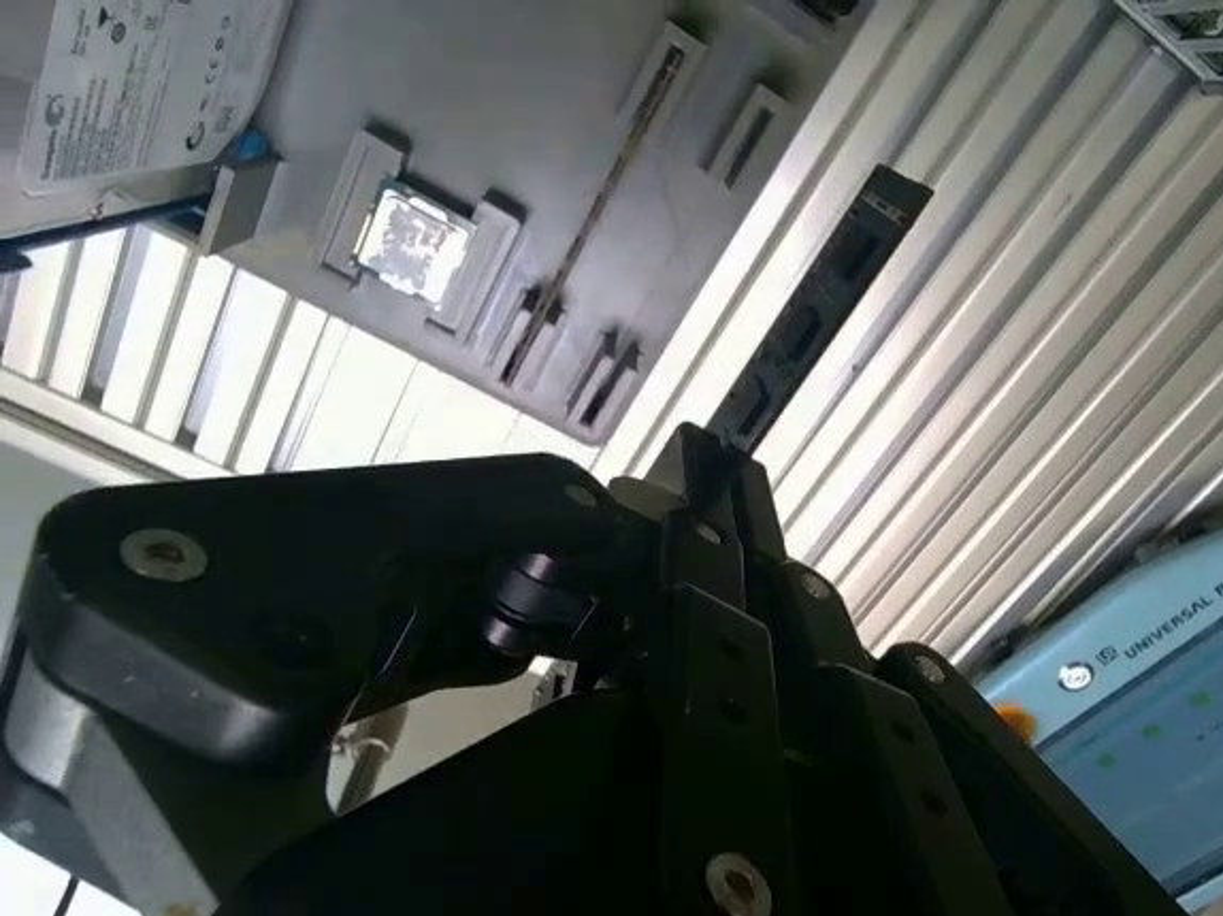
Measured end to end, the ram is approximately 2 inches.
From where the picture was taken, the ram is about 6 inches away.
